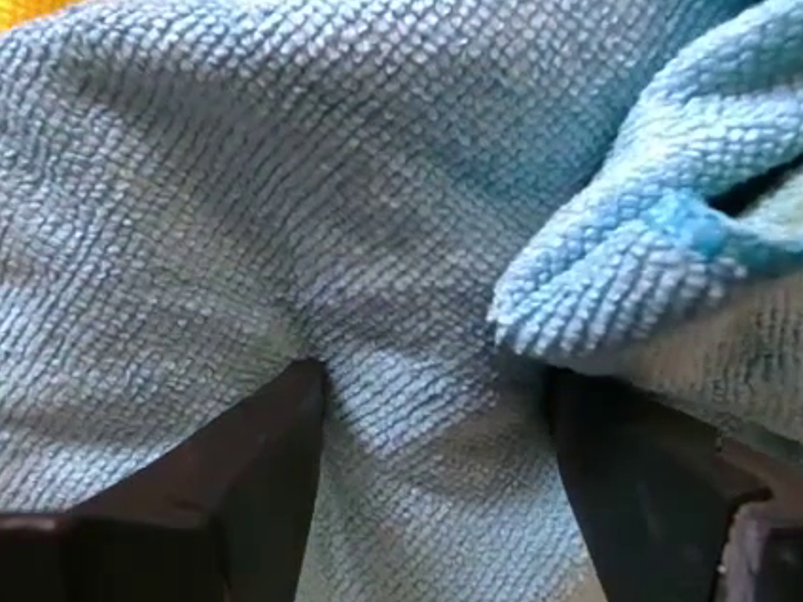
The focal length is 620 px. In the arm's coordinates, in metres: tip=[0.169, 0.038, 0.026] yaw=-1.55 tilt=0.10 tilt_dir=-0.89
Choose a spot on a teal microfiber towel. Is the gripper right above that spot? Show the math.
Teal microfiber towel: pixel (368, 161)
Going straight down, the gripper lands at: (446, 382)
Offset right in the picture ≈ -0.014 m
Offset up in the picture ≈ 0.039 m
Picture right, in the arm's axes = (cos(yaw), sin(yaw)) = (cos(-1.55), sin(-1.55)) = (0.021, -1.000)
Picture up, in the arm's axes = (-sin(yaw), cos(yaw)) = (1.000, 0.021)
Move = offset right × picture right + offset up × picture up = -0.014 × (0.021, -1.000) + 0.039 × (1.000, 0.021) = (0.039, 0.015) m
Goal = tip + move = (0.169, 0.038) + (0.039, 0.015) = (0.208, 0.053) m
Length of the move = √(0.039² + 0.015²) = 0.042 m
Lined up (within 0.02 m)? 0.042 ≥ 0.02, so no
